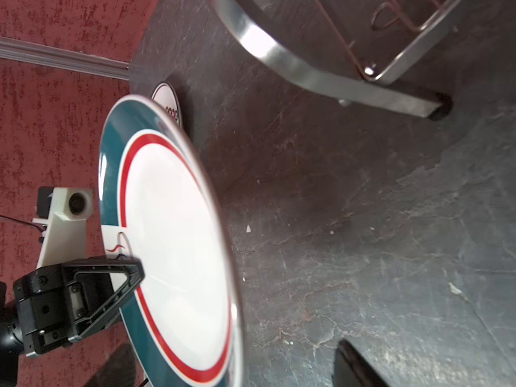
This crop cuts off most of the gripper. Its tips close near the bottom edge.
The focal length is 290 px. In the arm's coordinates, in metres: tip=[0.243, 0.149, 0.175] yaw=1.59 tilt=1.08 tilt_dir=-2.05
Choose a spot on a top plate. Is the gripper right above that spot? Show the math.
Top plate: pixel (162, 226)
Going straight down, the gripper lands at: (457, 283)
Gap right in the image: about -0.125 m
Gap up in the image: about 0.029 m
Image right, in the arm's axes = (cos(yaw), sin(yaw)) = (cos(1.59), sin(1.59)) = (-0.019, 1.000)
Image up, in the arm's axes = (-sin(yaw), cos(yaw)) = (-1.000, -0.019)
Move = gap right * image right + gap up * image up = -0.125 * (-0.019, 1.000) + 0.029 * (-1.000, -0.019) = (-0.027, -0.126) m
Target = tip + move = (0.243, 0.149) + (-0.027, -0.126) = (0.216, 0.023) m
Distance to move = sqrt((-0.027)^2 + (-0.126)^2) = 0.129 m
Lined up (within 0.02 m)? 0.129 >= 0.02, so no
